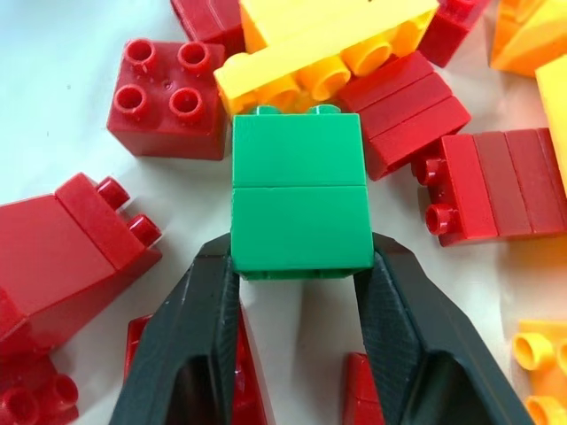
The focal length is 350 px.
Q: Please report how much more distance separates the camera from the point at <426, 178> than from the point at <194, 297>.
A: The point at <426, 178> sits 1.5in further back.
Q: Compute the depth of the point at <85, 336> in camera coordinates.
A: Approximately 4.0in.
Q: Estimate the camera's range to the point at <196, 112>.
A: I'd say 3.8in.
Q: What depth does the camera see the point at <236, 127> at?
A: Maybe 3.4in.
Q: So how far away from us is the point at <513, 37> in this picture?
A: Approximately 4.4in.
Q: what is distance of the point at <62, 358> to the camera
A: Approximately 3.9in.
